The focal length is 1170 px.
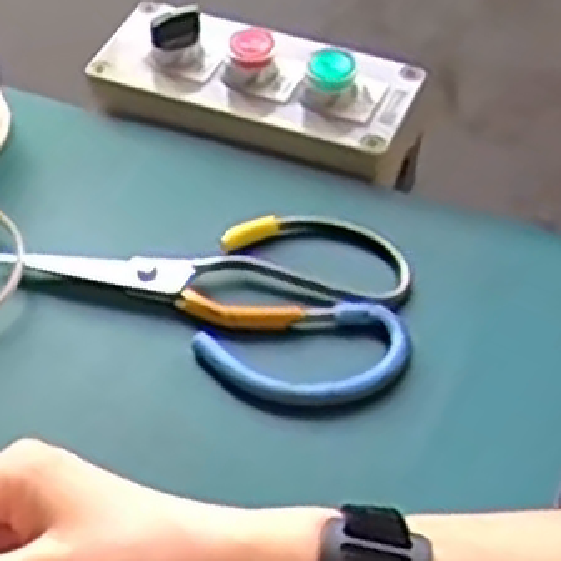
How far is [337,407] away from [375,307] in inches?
2.30

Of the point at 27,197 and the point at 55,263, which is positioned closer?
the point at 55,263

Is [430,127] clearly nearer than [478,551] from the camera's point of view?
No

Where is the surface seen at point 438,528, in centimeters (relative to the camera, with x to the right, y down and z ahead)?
(5.3, 8.4, 40.8)

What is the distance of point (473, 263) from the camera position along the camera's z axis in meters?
0.552

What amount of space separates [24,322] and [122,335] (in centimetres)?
4.8

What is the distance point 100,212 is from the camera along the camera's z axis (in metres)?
0.608

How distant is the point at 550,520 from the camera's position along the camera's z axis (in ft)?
1.355

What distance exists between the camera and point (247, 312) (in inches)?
21.38

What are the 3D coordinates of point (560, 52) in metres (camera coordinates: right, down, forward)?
(0.274, -0.224, 1.166)

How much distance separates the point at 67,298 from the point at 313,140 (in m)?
0.161

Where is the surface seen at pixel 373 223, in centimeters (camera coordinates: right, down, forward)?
(4.6, -2.8, 57.9)

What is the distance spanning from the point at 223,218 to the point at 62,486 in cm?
23.1

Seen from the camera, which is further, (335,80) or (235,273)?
(335,80)

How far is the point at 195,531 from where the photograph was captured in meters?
0.390

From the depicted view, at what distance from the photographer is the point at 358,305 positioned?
1.786 feet

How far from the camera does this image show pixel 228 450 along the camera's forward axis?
0.506 m

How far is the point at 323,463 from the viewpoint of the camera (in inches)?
20.13

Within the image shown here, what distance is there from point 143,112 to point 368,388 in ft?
0.740

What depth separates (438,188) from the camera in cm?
158.9

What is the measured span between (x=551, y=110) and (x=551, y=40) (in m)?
0.139

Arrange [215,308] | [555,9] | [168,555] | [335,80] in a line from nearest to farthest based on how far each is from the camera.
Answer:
1. [168,555]
2. [215,308]
3. [335,80]
4. [555,9]

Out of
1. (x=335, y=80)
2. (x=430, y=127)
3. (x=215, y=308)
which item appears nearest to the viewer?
(x=215, y=308)
